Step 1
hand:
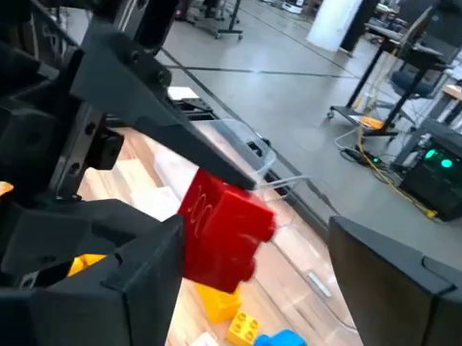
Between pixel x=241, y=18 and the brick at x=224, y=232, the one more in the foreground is the brick at x=224, y=232.
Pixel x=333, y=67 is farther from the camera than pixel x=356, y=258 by 5.1 m.
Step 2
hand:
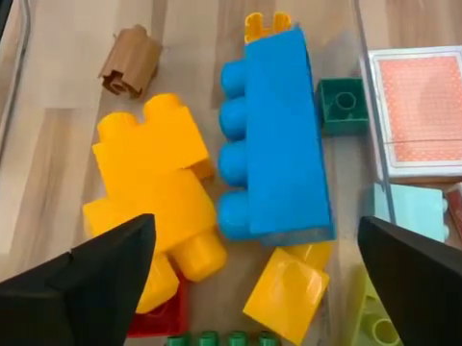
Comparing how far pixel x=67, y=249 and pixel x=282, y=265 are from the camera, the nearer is pixel x=282, y=265.
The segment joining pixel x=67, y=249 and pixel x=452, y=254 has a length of 0.2 m.
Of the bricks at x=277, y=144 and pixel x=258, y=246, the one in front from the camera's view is the bricks at x=277, y=144.
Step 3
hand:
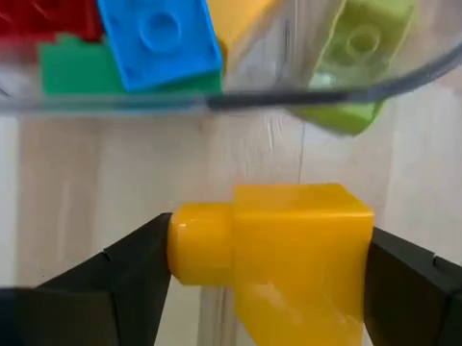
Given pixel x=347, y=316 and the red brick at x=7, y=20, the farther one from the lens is the red brick at x=7, y=20.
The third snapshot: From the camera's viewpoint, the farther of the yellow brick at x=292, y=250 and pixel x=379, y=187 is pixel x=379, y=187.
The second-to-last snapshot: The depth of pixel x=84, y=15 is 0.3 m.
